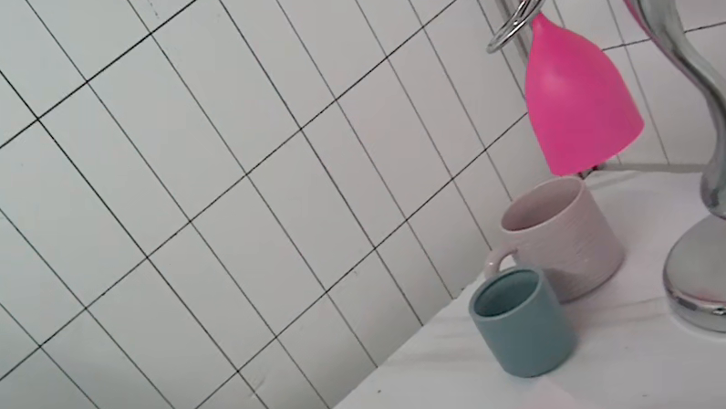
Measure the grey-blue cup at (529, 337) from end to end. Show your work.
True size ~ 9.6 cm
Edges: (498, 275), (546, 371)
Size in the image = sqrt((546 - 498)**2 + (371 - 275)**2) = 107 px
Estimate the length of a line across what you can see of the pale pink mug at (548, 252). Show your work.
True size ~ 12.1 cm
Edges: (516, 199), (576, 298)
Size in the image = sqrt((576 - 516)**2 + (298 - 199)**2) = 116 px
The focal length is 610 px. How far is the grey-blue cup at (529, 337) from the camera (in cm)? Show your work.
Depth = focal length * true size / size in the image = 610 * 9.6 / 107 = 54.7 cm
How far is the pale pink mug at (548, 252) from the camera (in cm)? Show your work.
Depth = focal length * true size / size in the image = 610 * 12.1 / 116 = 63.6 cm
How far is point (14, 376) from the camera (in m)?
0.631
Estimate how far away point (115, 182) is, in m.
0.641
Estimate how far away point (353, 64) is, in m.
0.719
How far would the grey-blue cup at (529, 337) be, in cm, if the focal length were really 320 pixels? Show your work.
Depth = focal length * true size / size in the image = 320 * 9.6 / 107 = 28.7 cm
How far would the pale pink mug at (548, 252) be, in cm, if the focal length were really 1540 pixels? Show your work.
Depth = focal length * true size / size in the image = 1540 * 12.1 / 116 = 160.6 cm
